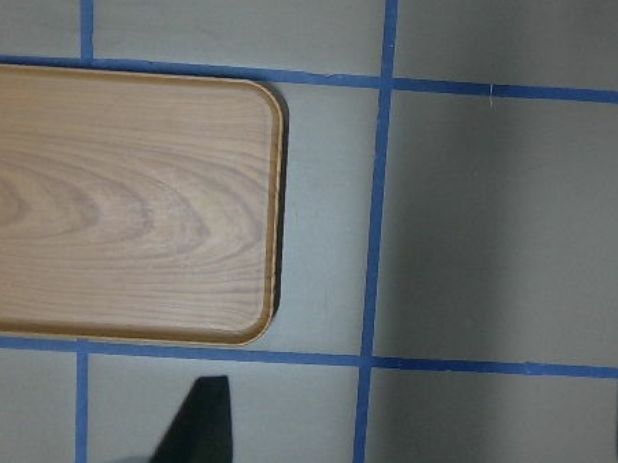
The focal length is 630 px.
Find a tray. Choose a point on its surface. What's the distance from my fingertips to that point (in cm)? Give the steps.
Where the fingertips would meet: pixel (420, 388), depth ~ 16.0 cm
Tray: pixel (103, 203), depth ~ 52.2 cm
Forward = object depth - fingertip depth = 52.2 - 16.0 = 36.2 cm
Right of the fingertips ~ -23.4 cm
Down from the fingertips ~ -2.1 cm
Straight-line distance = sqrt(forward**2 + right**2 + down**2) = sqrt(36.2**2 + (-23.4)**2 + (-2.1)**2) = 43.2 cm
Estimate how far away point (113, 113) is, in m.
0.514
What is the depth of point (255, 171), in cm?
52.3
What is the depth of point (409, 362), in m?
0.548
